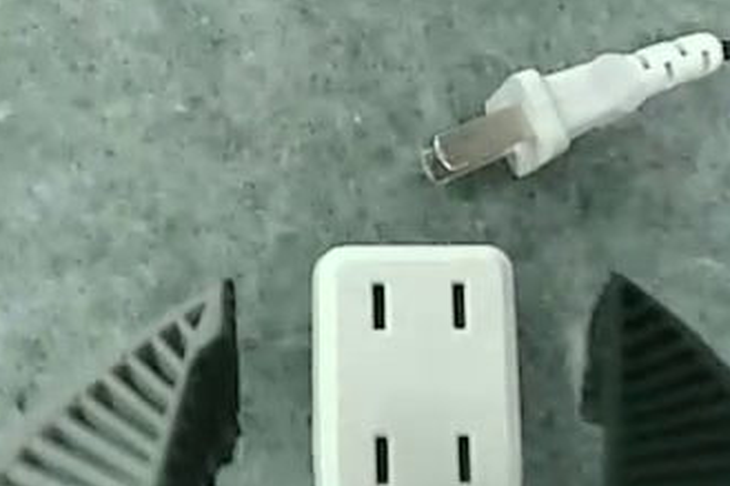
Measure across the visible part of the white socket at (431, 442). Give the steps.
Real size ≈ 3.0 cm
Edge pixels: (311, 442), (520, 442)
Size in pixels = 520 - 311 = 209 px
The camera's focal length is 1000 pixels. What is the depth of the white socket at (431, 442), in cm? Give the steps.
Depth = focal length * real size / size in pixels = 1000 * 3.0 / 209 = 14.4 cm
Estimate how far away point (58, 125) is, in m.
0.170
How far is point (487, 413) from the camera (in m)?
0.146
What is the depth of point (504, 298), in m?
0.150
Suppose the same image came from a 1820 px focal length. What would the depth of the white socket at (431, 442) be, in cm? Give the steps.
Depth = focal length * real size / size in pixels = 1820 * 3.0 / 209 = 26.1 cm
